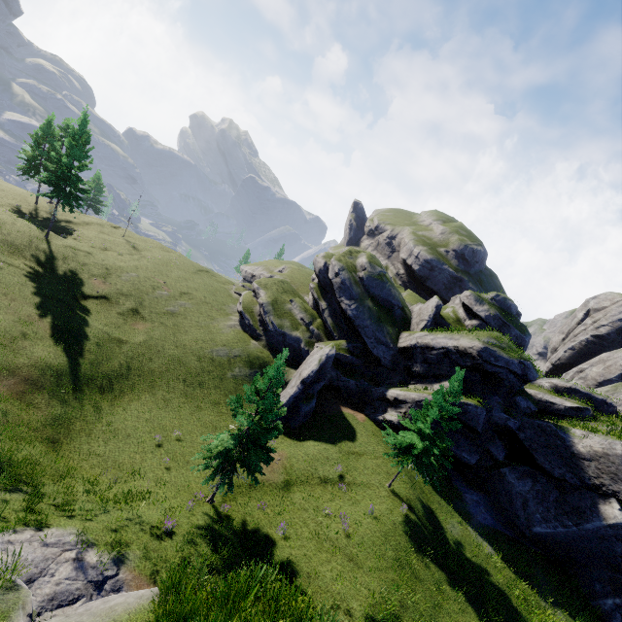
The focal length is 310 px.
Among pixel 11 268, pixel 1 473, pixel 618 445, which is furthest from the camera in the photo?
pixel 11 268

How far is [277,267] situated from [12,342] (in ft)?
135

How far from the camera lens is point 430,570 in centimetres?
1892

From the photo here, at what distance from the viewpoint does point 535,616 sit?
751 inches

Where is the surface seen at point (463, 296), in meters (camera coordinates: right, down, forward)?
(18.39, -1.70, 37.59)

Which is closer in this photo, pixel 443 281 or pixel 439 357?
pixel 439 357

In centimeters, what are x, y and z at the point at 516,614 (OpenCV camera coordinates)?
(1246, 1842, 1886)

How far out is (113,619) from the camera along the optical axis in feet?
21.9

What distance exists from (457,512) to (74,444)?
28.3 meters

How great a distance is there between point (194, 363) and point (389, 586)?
2448 cm

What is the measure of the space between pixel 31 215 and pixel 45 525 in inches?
1920

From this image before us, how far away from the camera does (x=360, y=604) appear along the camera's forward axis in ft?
50.0

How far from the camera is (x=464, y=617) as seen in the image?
17203mm

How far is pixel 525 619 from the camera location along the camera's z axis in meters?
18.5

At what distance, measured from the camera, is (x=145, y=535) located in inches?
549

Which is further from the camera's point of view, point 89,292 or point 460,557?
point 89,292

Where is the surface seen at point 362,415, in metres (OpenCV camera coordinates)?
(5.35, 10.96, 32.62)

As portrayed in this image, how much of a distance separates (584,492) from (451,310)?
2105 centimetres

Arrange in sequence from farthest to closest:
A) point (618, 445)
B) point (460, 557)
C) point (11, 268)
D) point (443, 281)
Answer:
point (443, 281) → point (11, 268) → point (618, 445) → point (460, 557)

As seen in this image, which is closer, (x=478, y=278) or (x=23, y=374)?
(x=23, y=374)

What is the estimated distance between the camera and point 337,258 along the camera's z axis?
1553 inches

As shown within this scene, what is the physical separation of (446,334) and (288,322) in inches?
729

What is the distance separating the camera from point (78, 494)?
631 inches
